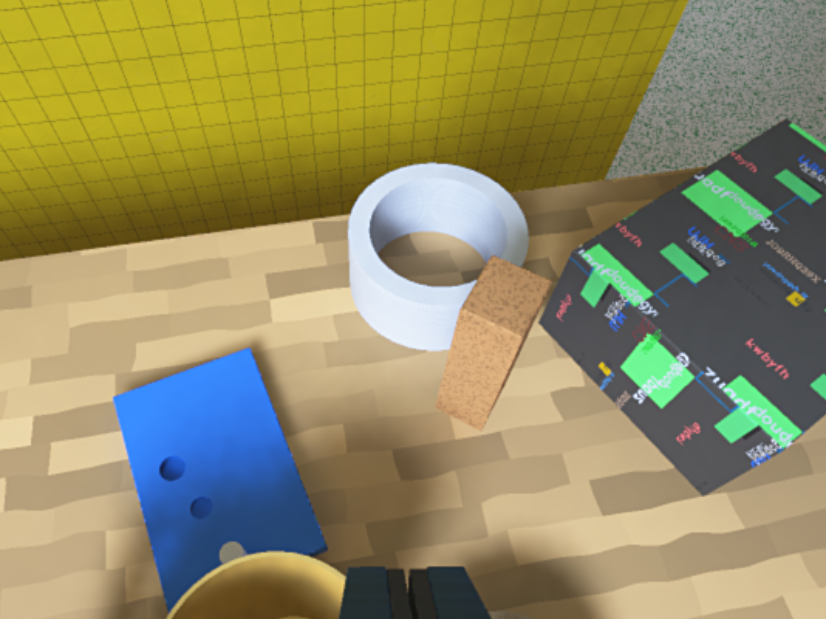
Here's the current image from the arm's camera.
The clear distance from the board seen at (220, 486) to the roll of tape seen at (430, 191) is 6.8 cm.
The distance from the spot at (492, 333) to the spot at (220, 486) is 15.6 cm.
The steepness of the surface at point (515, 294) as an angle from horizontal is 0 degrees.
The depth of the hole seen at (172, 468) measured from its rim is 0.6 cm.
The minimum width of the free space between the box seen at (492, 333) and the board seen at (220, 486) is 8.2 cm.
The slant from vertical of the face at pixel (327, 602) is 12 degrees.
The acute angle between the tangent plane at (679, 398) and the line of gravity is 0 degrees.
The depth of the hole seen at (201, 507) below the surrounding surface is 0.3 cm.
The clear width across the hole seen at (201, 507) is 1.1 cm.
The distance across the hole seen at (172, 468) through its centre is 1.3 cm.
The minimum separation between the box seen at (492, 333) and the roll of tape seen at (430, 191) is 1.0 cm.
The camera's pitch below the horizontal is 58 degrees.
